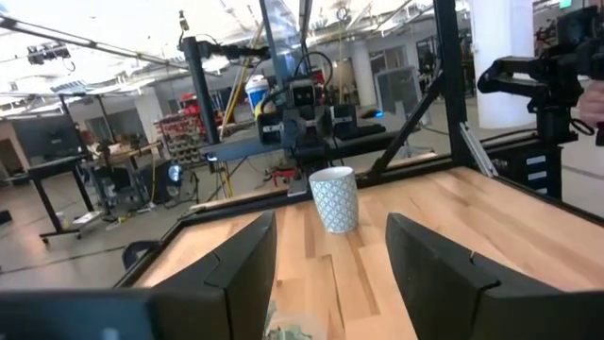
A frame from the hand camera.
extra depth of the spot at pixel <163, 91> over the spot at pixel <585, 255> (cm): 364.9
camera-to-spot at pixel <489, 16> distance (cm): 293.2
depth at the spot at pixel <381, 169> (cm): 69.3
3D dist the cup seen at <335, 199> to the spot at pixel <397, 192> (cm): 18.8
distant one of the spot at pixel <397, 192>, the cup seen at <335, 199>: spot at pixel <397, 192>
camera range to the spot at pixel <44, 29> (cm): 313.0
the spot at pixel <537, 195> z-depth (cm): 47.4
